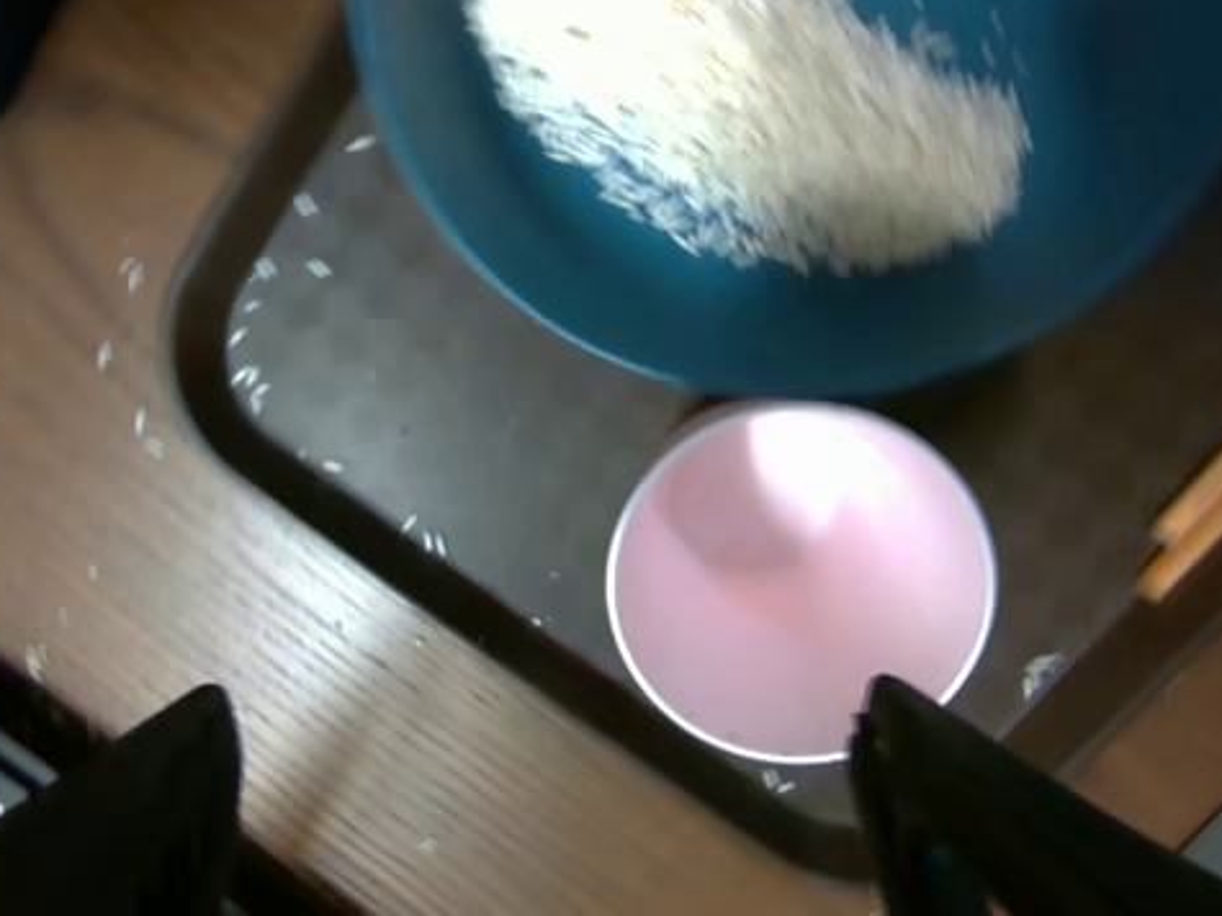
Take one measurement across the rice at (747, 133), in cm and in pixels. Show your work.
Physical size ≈ 13.1 cm
Opposite edges: (536, 133), (1027, 133)
Apparent size = 1027 - 536 = 491 px
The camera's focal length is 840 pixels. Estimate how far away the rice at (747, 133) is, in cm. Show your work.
Depth = focal length * physical size / apparent size = 840 * 13.1 / 491 = 22.4 cm
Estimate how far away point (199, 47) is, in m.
0.243
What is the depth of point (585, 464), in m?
0.252
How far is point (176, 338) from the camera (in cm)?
24.9
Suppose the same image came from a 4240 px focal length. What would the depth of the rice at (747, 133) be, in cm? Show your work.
Depth = focal length * physical size / apparent size = 4240 * 13.1 / 491 = 113.1 cm
